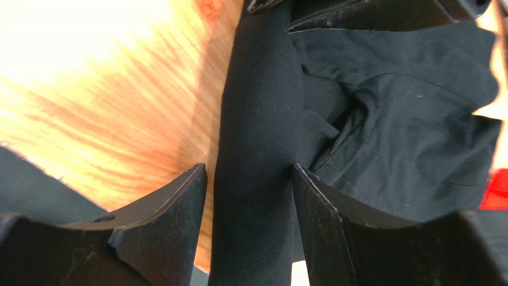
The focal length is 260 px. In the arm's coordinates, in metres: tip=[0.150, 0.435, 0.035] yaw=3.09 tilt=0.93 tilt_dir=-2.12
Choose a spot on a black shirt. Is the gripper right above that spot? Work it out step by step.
Black shirt: at (405, 137)
Going straight down, the gripper lands at: (249, 171)
Error right in the picture: about 0.198 m
Error up in the picture: about 0.009 m
Picture right, in the arm's axes = (cos(yaw), sin(yaw)) = (cos(3.09), sin(3.09)) = (-0.999, 0.052)
Picture up, in the arm's axes = (-sin(yaw), cos(yaw)) = (-0.052, -0.999)
Move = error right * picture right + error up * picture up = 0.198 * (-0.999, 0.052) + 0.009 * (-0.052, -0.999) = (-0.198, 0.001) m
New position = tip + move = (0.150, 0.435) + (-0.198, 0.001) = (-0.048, 0.436) m
Length of the move = sqrt((-0.198)^2 + 0.001^2) = 0.198 m
Lined up (within 0.02 m)? 0.198 >= 0.02, so no
